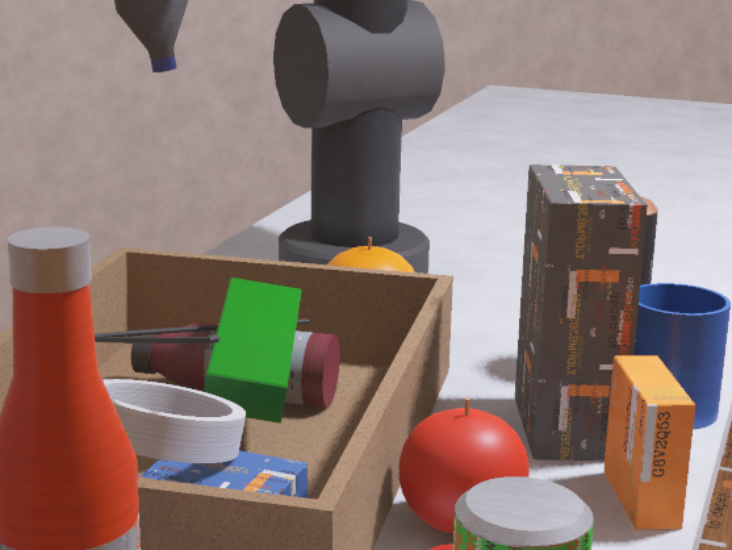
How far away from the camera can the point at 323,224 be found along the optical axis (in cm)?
119.9

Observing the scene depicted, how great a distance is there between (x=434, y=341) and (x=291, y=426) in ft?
0.373

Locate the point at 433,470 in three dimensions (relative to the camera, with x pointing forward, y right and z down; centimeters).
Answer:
(74.0, 3.7, 10.7)

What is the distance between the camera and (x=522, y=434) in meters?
0.905

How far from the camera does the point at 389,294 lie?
3.258 feet

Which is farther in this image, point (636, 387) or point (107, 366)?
point (107, 366)

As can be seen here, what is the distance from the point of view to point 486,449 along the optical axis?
741 millimetres

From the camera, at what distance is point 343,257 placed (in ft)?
3.420

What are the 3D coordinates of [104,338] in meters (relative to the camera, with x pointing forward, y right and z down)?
(0.801, -0.155, 0.038)

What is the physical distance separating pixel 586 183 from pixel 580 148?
3.076 ft

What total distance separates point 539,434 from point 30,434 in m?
0.431

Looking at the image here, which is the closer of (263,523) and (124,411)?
(263,523)

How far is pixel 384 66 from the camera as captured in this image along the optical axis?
114.0 centimetres

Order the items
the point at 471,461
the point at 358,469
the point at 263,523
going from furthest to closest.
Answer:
1. the point at 471,461
2. the point at 358,469
3. the point at 263,523

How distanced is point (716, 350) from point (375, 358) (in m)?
0.250

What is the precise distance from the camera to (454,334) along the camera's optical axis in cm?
108.8

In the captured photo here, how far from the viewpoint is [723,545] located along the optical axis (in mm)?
2630
